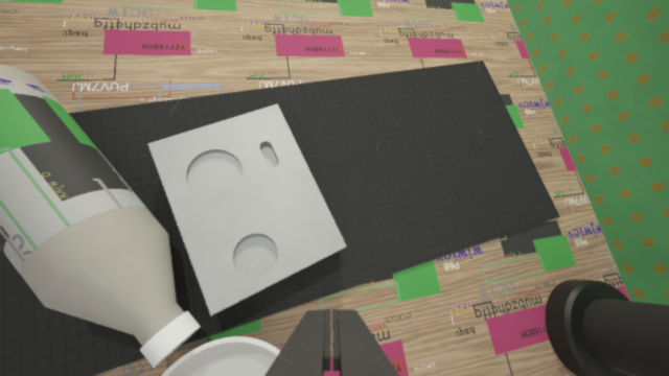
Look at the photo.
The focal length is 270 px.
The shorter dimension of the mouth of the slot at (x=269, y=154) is 1 centimeter.
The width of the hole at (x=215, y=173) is 4 centimeters.
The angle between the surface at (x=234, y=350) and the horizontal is 49 deg.
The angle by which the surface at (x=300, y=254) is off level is 0 deg.
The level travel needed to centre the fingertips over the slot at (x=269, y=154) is 11 centimeters.
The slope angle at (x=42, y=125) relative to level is 46 deg.
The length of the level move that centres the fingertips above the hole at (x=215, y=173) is 11 centimeters.
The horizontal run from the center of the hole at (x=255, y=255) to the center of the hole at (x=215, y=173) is 7 centimeters.
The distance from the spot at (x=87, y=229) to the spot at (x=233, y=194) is 8 centimeters.
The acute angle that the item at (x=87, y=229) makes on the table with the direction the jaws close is 47 deg.
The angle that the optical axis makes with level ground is 70 deg.
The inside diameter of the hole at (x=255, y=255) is 3 centimeters.
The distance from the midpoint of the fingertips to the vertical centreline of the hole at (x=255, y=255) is 5 centimeters.
